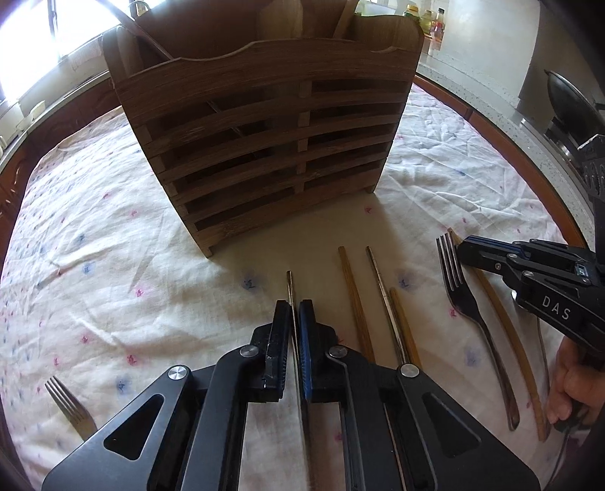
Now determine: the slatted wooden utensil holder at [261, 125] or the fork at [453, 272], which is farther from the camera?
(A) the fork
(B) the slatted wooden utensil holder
A
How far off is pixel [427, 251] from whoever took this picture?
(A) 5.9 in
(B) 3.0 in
A
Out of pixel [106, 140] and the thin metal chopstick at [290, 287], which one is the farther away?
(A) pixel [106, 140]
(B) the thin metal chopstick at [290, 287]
A
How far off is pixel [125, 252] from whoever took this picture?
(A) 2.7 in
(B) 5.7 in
B
